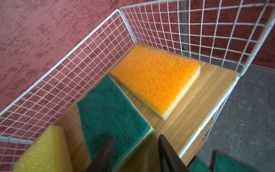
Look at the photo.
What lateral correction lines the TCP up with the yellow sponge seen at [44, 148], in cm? Left by 12.4 centimetres.
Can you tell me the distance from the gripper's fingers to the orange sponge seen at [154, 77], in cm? 7.1 centimetres.
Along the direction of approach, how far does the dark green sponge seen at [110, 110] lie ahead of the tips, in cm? 3.4 centimetres.
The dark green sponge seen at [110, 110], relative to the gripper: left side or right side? Left.
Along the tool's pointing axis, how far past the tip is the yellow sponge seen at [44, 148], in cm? 2.2 centimetres.
